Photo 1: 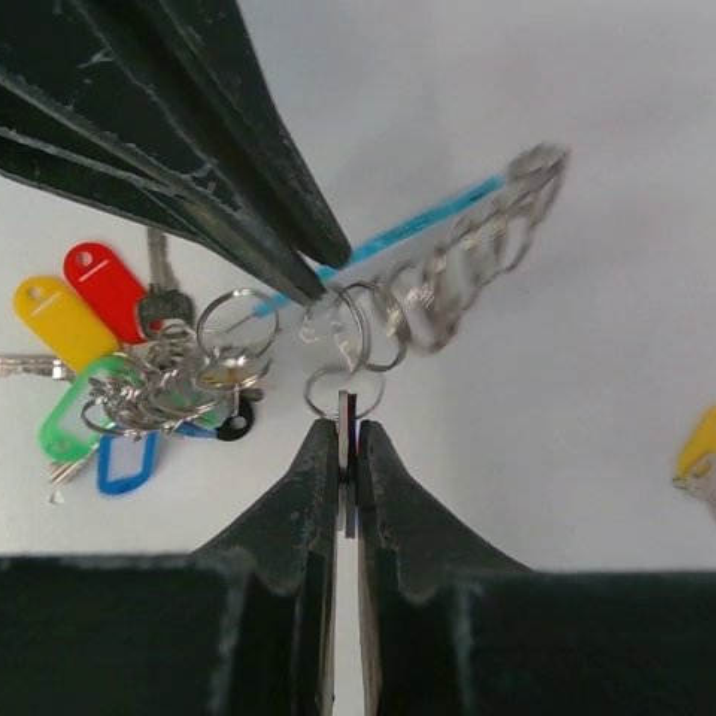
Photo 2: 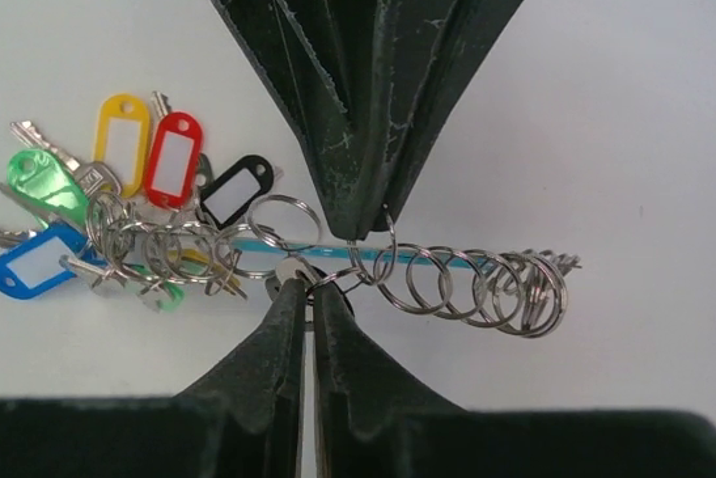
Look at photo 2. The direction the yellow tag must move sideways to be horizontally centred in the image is right.
